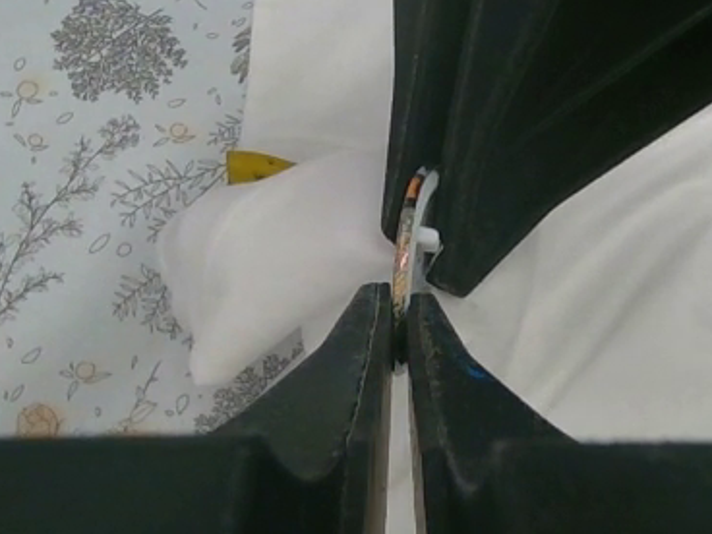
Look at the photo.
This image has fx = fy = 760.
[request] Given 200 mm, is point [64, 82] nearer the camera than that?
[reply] No
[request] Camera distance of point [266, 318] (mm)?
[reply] Around 211 mm.
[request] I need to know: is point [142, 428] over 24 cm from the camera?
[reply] Yes
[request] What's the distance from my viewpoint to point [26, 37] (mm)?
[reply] Roughly 365 mm.
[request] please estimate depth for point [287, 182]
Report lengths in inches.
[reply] That's 8.3 in.
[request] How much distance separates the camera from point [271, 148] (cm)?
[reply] It's roughly 36.7 cm from the lens.
